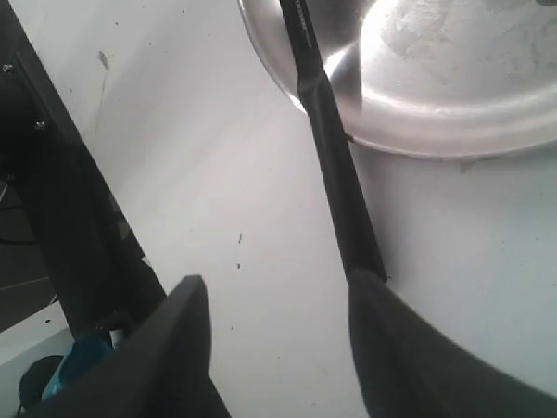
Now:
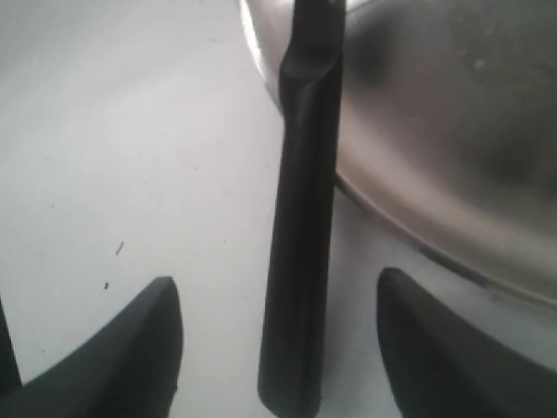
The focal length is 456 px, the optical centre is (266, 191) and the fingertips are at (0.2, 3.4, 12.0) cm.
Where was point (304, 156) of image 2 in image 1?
[324, 126]
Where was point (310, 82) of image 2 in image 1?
[314, 89]
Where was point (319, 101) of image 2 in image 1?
[323, 96]
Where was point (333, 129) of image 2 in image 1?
[337, 108]
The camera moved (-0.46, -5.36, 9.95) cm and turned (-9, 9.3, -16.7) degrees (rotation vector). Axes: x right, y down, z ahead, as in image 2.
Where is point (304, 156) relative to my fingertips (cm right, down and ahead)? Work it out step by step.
Same point in image 1: (324, 126)
Lens distortion: small
Corrected for the turn = (324, 126) rotated by (9, -9.3, 16.7) degrees = (278, 62)
Shift in y = 62 - 156 = -94 px
Pixels from centre = 62 - 191 = -129 px
Depth = (focal length * move down - pixels from centre * move ahead) / shift = (456 * (-5.36) - (-129) * 9.95) / (-94) = (-2444.16 - (-1283.55)) / (-94) = -1160.61 / (-94) = 12.3 cm
Right of the camera = (x - centre x) * depth / focal length = (304 - 266) * 12.3 / 456 = 1.0 cm
Down from the camera = (y - centre y) * depth / focal length = (156 - 191) * 12.3 / 456 = -0.9 cm
From the fingertips = (right, down, depth) - fingertips = (1.0, -0.9, 12.3) - (0.2, 3.4, 12.0) = (0.8, -4.3, 0.3) cm
Between the fingers? no
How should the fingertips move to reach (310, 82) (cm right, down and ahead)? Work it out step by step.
Same point in image 1: (314, 89)
Lens distortion: small
Corrected for the turn = (314, 89) rotated by (9, -9.3, 16.7) degrees = (280, 21)
Shift in y = 21 - 82 = -61 px
Pixels from centre = 21 - 191 = -170 px
Depth = (focal length * move down - pixels from centre * move ahead) / shift = (456 * (-5.36) - (-170) * 9.95) / (-61) = (-2444.16 - (-1691.5)) / (-61) = -752.66 / (-61) = 12.3 cm
Right of the camera = (x - centre x) * depth / focal length = (310 - 266) * 12.3 / 456 = 1.2 cm
Down from the camera = (y - centre y) * depth / focal length = (82 - 191) * 12.3 / 456 = -2.9 cm
From the fingertips = (right, down, depth) - fingertips = (1.2, -2.9, 12.3) - (0.2, 3.4, 12.0) = (1.0, -6.3, 0.3) cm
Between the fingers? no
